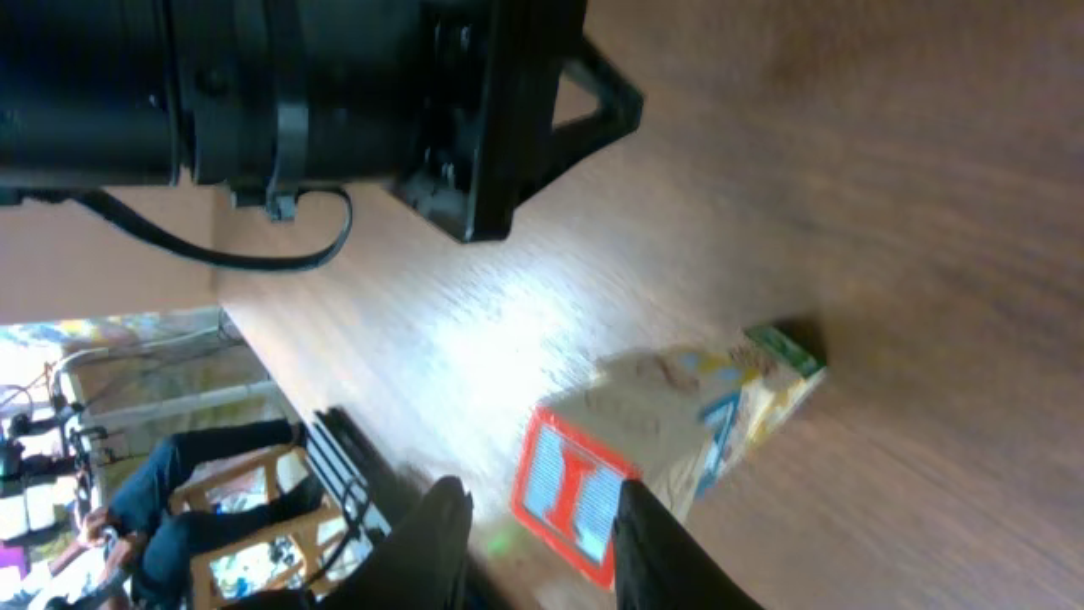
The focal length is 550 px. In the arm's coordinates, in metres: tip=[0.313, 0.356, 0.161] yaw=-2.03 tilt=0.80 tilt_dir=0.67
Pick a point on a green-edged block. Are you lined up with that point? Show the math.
Green-edged block: pixel (783, 354)
Going straight down, the gripper lands at: (778, 381)
Gap right in the image ≈ -0.011 m
Gap up in the image ≈ 0.002 m
Image right, in the arm's axes = (cos(yaw), sin(yaw)) = (cos(-2.03), sin(-2.03)) = (-0.443, -0.896)
Image up, in the arm's axes = (-sin(yaw), cos(yaw)) = (0.896, -0.443)
Move = gap right × image right + gap up × image up = -0.011 × (-0.443, -0.896) + 0.002 × (0.896, -0.443) = (0.007, 0.009) m
New position = tip + move = (0.313, 0.356) + (0.007, 0.009) = (0.320, 0.365) m
Length of the move = √(0.007² + 0.009²) = 0.011 m
Lined up (within 0.02 m)? 0.011 < 0.02, so yes
